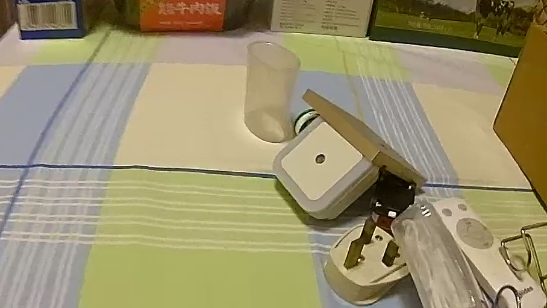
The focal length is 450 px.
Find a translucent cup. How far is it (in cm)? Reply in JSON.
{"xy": [273, 67], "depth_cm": 33.7}
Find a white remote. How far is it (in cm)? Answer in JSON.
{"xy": [500, 282], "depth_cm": 27.2}
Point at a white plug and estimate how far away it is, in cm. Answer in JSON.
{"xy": [363, 282], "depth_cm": 26.2}
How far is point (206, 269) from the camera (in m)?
0.283
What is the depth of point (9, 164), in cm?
33.5
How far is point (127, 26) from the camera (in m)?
0.527
